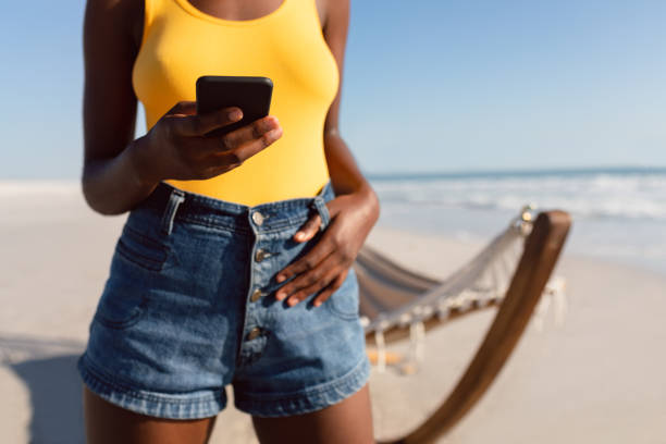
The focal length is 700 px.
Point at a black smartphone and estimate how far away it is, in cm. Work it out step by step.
Position in the image: (234, 97)
Opposite edges: (197, 97), (270, 98)
Apparent size = √((270 − 197)² + (98 − 97)²) = 73 px
True size ≈ 6.8 cm
Distance from the camera = focal length × true size ÷ apparent size = 700 × 6.8 ÷ 73 = 65.2 cm
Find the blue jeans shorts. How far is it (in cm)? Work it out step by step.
Position in the image: (219, 313)
Opposite edges: (101, 296), (362, 335)
Apparent size = √((362 − 101)² + (335 − 296)²) = 264 px
True size ≈ 31.5 cm
Distance from the camera = focal length × true size ÷ apparent size = 700 × 31.5 ÷ 264 = 83.5 cm
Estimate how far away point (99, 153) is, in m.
0.87
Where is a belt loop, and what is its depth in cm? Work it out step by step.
Position in the image: (172, 210)
Opposite edges: (164, 233), (179, 189)
Apparent size = √((179 − 164)² + (233 − 189)²) = 46 px
True size ≈ 5.4 cm
Distance from the camera = focal length × true size ÷ apparent size = 700 × 5.4 ÷ 46 = 82.2 cm
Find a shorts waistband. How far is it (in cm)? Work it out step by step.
Position in the image: (234, 210)
Opposite edges: (138, 206), (328, 212)
Apparent size = √((328 − 138)² + (212 − 206)²) = 190 px
True size ≈ 22.6 cm
Distance from the camera = focal length × true size ÷ apparent size = 700 × 22.6 ÷ 190 = 83.3 cm
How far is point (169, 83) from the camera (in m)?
0.81
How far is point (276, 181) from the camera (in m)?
0.86
